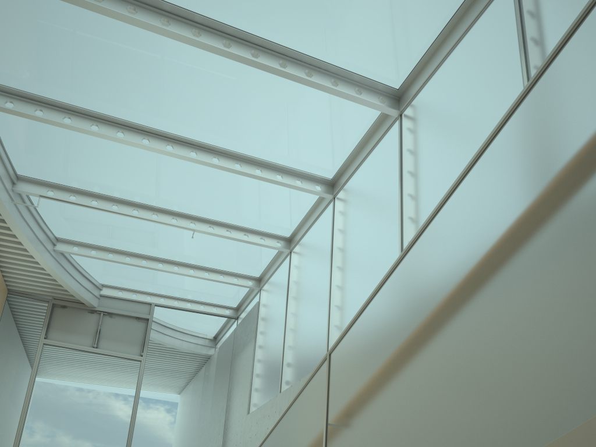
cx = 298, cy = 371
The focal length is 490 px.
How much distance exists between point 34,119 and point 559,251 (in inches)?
255

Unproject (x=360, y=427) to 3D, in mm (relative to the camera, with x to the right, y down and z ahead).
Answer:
(249, 223, 1966)

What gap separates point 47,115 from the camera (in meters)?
5.82

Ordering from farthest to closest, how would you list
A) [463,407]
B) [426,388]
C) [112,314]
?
[112,314] → [426,388] → [463,407]

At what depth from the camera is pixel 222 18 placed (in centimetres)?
481

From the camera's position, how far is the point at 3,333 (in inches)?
382

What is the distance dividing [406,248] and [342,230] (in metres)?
5.02

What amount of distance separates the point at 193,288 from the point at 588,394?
1027cm

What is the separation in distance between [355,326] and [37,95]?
5.70 metres

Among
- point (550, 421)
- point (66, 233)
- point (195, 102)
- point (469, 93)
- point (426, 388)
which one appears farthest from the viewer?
point (66, 233)

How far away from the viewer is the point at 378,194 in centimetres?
584

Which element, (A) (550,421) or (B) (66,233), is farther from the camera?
(B) (66,233)

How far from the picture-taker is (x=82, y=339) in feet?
33.8

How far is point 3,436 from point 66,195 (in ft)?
15.4

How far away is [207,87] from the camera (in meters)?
5.61

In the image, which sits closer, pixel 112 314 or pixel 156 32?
pixel 156 32

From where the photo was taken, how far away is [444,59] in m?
4.96

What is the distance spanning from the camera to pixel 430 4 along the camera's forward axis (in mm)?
4660

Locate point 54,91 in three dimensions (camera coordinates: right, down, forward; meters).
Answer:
(-2.80, -3.22, 5.68)

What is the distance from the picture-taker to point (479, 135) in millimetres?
4207

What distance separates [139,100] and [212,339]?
606 centimetres

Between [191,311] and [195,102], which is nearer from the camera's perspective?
[195,102]

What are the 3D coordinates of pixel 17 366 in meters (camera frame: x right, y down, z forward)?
(-5.46, -0.09, 9.63)
